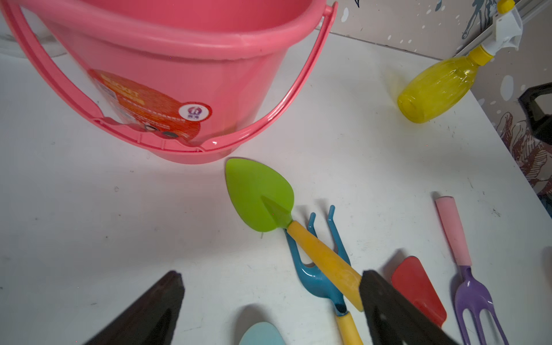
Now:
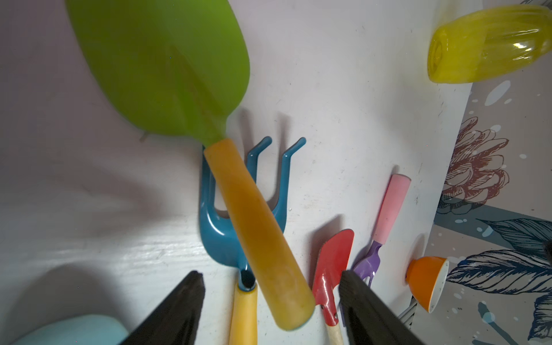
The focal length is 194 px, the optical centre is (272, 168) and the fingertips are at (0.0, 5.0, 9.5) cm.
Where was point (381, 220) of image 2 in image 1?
[452, 242]
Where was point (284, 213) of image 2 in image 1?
[346, 257]
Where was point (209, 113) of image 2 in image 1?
[282, 213]
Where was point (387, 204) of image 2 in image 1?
[447, 226]
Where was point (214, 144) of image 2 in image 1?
[289, 225]
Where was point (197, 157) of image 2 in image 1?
[284, 235]
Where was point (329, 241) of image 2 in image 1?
[397, 271]
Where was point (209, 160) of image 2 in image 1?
[290, 232]
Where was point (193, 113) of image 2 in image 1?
[277, 216]
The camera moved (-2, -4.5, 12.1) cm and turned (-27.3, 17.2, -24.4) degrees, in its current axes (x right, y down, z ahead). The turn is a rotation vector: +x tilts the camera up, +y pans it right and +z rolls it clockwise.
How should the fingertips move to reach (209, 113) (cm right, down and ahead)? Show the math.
In image 1: (282, 213)
Lens distortion: small, but non-square pixels can throw off triangulation
Depth ≈ 11.0 cm
Right of the camera ≈ -3.6 cm
Down from the camera ≈ -2.9 cm
Offset = (right, down, depth) - fingertips = (-3.6, -2.9, 11.0) - (0.0, 5.0, 9.5) = (-3.6, -7.9, 1.5) cm
Between the fingers? no
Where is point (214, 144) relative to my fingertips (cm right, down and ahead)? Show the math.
In image 1: (289, 225)
Lens distortion: small, but non-square pixels can throw off triangulation
Depth ≈ 10.4 cm
Right of the camera = (x - centre x) × depth / focal length = (214 - 272) × 10.4 / 194 = -3.1 cm
Down from the camera = (y - centre y) × depth / focal length = (144 - 168) × 10.4 / 194 = -1.3 cm
Offset = (right, down, depth) - fingertips = (-3.1, -1.3, 10.4) - (0.0, 5.0, 9.5) = (-3.1, -6.3, 0.9) cm
Between the fingers? no
